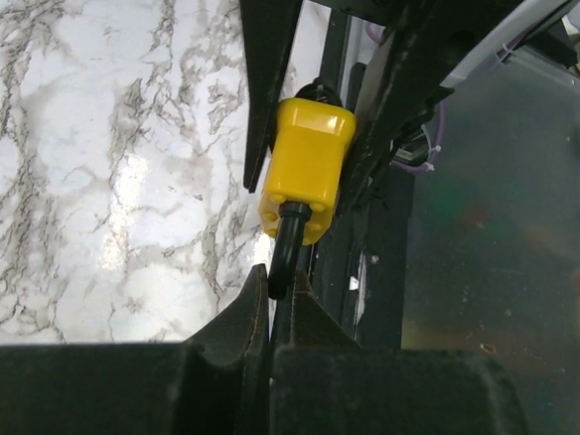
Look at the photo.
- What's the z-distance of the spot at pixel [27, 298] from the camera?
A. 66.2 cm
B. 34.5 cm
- B
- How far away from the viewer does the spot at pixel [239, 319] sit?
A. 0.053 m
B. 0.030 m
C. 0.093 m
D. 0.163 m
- C
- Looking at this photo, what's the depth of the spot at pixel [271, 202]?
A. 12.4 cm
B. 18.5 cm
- A
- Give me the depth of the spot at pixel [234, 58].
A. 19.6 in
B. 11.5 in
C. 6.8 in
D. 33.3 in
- A
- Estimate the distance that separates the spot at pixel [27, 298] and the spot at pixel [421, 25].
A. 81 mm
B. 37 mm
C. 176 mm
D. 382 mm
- D
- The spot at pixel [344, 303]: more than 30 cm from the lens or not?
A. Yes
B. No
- A
